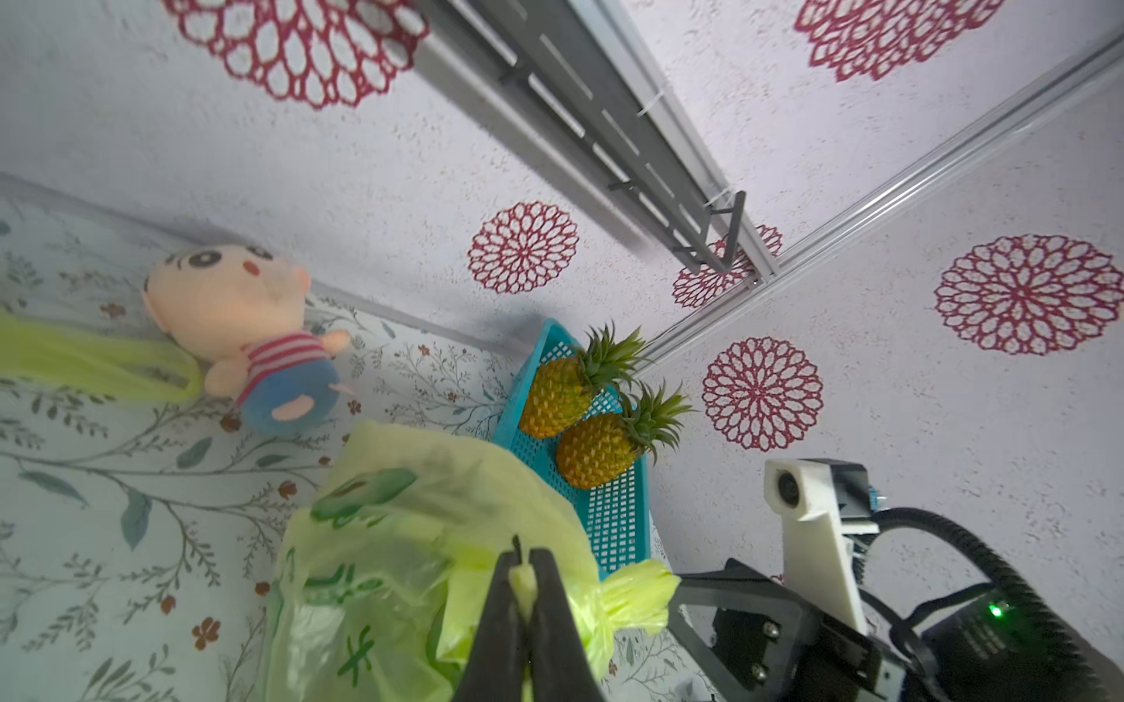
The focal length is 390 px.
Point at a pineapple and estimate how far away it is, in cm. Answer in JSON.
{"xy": [606, 442], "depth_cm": 59.4}
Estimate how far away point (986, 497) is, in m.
0.54
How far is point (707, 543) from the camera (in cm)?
77.3
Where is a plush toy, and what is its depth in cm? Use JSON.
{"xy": [224, 296], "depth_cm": 29.7}
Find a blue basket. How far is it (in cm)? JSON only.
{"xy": [610, 508], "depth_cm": 61.1}
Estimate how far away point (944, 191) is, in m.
0.64
